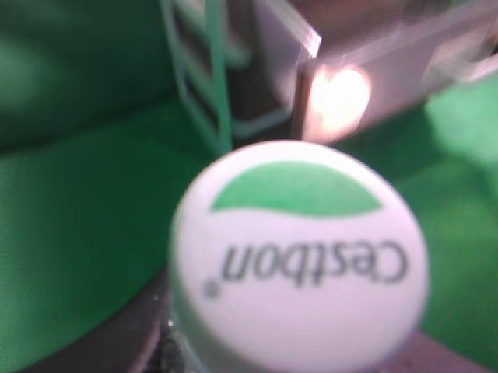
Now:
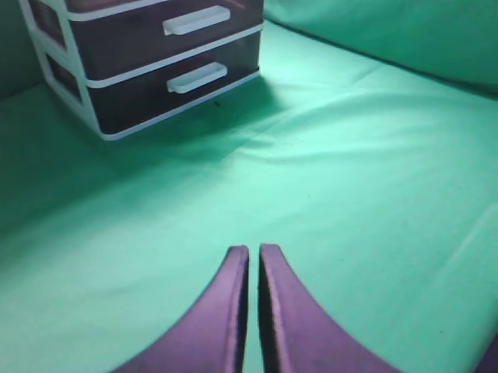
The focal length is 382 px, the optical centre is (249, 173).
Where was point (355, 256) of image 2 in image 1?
out of view
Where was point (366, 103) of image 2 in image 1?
out of view
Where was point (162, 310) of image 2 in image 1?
out of view
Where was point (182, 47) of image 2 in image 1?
hidden
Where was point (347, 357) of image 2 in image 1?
on the gripper
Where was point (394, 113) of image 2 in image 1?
out of view
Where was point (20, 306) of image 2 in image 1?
out of view
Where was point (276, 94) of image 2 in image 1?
[438, 135]
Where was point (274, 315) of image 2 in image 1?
on the gripper
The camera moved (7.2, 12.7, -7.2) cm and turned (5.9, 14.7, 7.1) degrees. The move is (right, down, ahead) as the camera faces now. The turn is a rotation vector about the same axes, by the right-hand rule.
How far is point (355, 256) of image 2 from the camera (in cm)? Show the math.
Match in image 1: out of view, so can't triangulate
Depth by eye ~ 45.0 cm
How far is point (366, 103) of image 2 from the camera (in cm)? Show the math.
Match in image 1: out of view, so can't triangulate
Depth by eye ~ 69.6 cm
